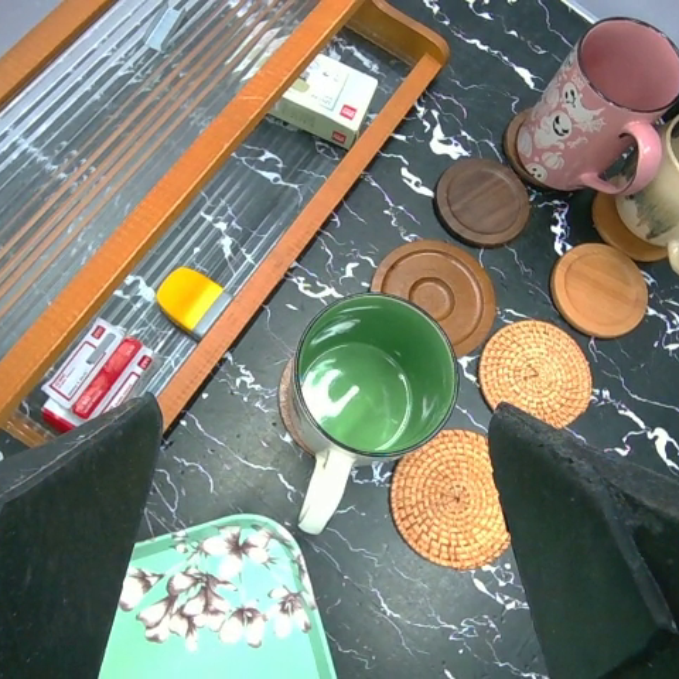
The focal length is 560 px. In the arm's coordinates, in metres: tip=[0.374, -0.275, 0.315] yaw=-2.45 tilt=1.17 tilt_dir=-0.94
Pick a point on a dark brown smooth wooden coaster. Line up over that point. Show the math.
Dark brown smooth wooden coaster: at (433, 275)
Spot straight below the gripper: (279, 479)
Error right in the image ~ 0.127 m
Error up in the image ~ 0.172 m
Image right, in the arm's axes = (cos(yaw), sin(yaw)) = (cos(-2.45), sin(-2.45)) = (-0.770, -0.638)
Image up, in the arm's axes = (-sin(yaw), cos(yaw)) = (0.638, -0.770)
Move = error right * image right + error up * image up = 0.127 * (-0.770, -0.638) + 0.172 * (0.638, -0.770) = (0.012, -0.213) m
Target = tip + move = (0.374, -0.275) + (0.012, -0.213) = (0.386, -0.488) m
Length of the move = sqrt(0.012**2 + (-0.213)**2) = 0.213 m
Lined up before the move (within 0.02 m)? 0.213 >= 0.02, so no
